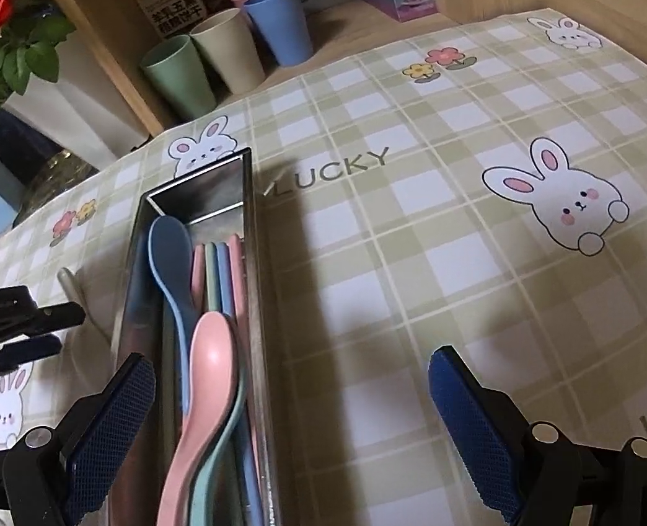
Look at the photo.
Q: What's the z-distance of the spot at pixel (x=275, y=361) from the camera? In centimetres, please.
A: 18.5 centimetres
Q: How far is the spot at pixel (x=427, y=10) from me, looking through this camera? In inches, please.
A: 17.6 inches
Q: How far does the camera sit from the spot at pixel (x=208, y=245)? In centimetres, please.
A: 26.4 centimetres
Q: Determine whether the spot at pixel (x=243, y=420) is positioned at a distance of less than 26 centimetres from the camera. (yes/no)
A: yes
